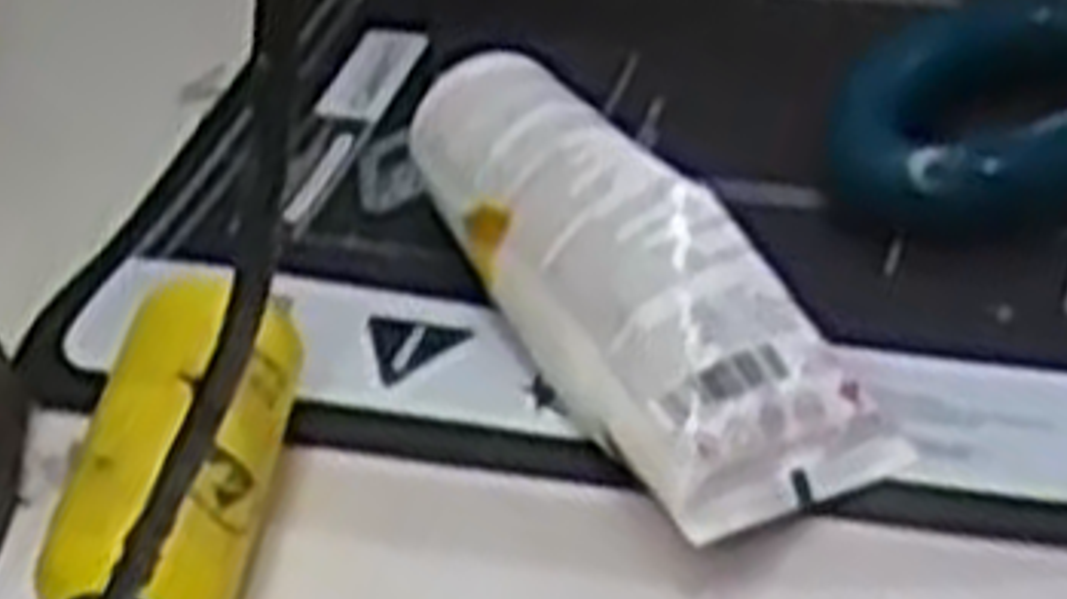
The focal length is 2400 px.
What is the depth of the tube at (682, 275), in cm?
50.8
